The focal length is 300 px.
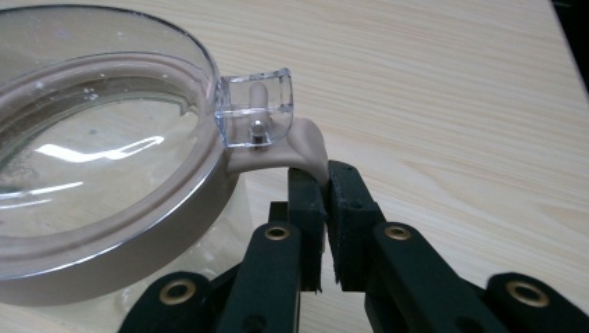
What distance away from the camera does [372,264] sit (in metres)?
0.073

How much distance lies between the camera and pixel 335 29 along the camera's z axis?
29.8 cm

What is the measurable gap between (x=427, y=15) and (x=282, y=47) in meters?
0.174

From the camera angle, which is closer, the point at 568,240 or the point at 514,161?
the point at 568,240

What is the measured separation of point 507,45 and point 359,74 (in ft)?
0.559

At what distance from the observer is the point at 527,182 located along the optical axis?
202 mm

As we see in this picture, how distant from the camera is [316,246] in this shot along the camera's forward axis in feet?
0.249

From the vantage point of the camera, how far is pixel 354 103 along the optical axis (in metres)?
0.237

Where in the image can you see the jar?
(104,172)

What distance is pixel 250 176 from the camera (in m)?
0.192

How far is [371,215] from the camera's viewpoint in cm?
7.6

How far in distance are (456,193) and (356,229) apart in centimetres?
14.8

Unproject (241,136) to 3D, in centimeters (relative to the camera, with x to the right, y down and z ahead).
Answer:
(-1.5, -0.8, 8.4)

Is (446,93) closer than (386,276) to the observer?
No

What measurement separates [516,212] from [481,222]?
0.086ft

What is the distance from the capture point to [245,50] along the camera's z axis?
0.269 meters

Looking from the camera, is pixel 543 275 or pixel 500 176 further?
pixel 500 176

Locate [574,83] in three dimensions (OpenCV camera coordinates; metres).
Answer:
(0.252, -0.074, 0.270)
